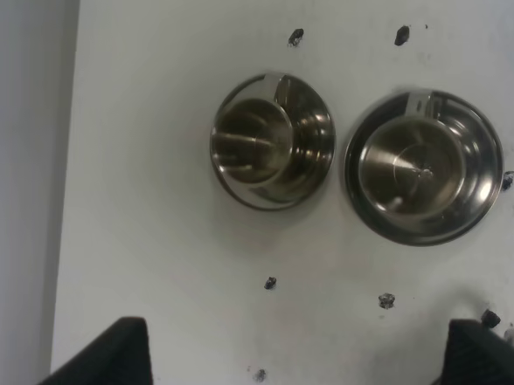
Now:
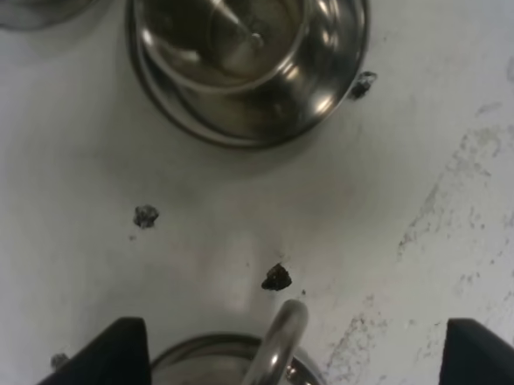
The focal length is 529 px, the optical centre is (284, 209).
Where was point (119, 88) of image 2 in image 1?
[348, 226]
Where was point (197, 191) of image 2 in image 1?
[416, 276]
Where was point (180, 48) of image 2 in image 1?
[391, 198]
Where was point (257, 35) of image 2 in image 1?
[427, 170]
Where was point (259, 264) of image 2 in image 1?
[473, 313]
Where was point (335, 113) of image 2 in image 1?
[494, 204]
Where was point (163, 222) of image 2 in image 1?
[398, 301]
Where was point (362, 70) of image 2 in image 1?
[504, 172]
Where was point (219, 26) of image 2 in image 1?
[403, 174]
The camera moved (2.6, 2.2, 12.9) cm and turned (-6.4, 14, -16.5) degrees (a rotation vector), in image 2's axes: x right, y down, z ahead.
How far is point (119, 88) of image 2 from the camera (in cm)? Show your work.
Match in image 1: (348, 226)
Lens distortion: small
Without the rotation = (348, 226) rotated by (6.4, -14, 16.5) degrees = (221, 166)
Disparity in x = 221 - 119 = 102 px
Pixels from centre = 221 - 284 = -63 px
Depth = (focal length * move right - pixels from centre * move ahead) / disparity = (529 * 2.6 - (-63) * 12.9) / 102 = (1375.4 - (-812.7)) / 102 = 2188.1 / 102 = 21.5 cm
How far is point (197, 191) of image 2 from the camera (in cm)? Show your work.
Match in image 1: (416, 276)
Lens distortion: small
Without the rotation = (416, 276) rotated by (6.4, -14, 16.5) degrees = (270, 231)
Disparity in x = 270 - 197 = 73 px
Pixels from centre = 270 - 284 = -14 px
Depth = (focal length * move right - pixels from centre * move ahead) / disparity = (529 * 2.6 - (-14) * 12.9) / 73 = (1375.4 - (-180.6)) / 73 = 1556 / 73 = 21.3 cm
